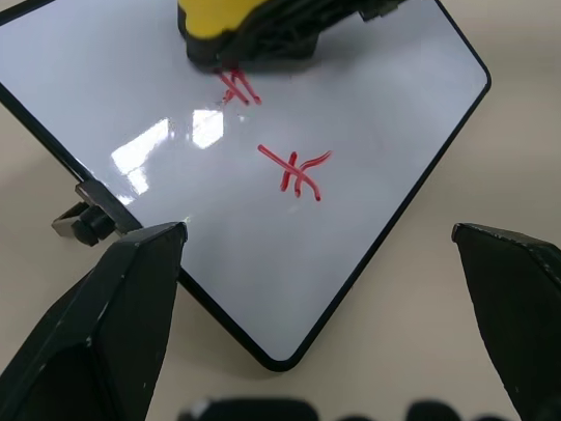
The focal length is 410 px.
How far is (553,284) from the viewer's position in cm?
6.8

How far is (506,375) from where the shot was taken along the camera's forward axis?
3.19 inches

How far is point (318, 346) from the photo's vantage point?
0.21 m

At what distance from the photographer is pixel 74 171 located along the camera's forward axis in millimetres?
165

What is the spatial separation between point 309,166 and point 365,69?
0.08 metres

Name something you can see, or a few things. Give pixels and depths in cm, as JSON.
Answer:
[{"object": "whiteboard", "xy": [371, 106], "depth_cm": 25.0}]

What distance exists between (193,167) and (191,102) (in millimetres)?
32

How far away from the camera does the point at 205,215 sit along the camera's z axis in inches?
7.43

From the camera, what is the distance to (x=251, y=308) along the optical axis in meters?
0.19

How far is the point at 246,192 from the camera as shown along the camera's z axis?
0.20 meters

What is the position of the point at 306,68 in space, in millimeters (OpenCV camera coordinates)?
(14, -80, 228)

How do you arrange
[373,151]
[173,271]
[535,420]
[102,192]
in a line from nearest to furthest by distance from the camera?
1. [535,420]
2. [173,271]
3. [102,192]
4. [373,151]

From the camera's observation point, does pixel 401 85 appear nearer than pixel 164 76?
No

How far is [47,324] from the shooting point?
2.46 inches

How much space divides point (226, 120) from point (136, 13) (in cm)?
6.6

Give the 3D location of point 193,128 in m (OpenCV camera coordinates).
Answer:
(-0.041, -0.039, 0.193)

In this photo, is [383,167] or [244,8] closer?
[244,8]

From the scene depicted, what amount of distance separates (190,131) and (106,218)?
57 millimetres
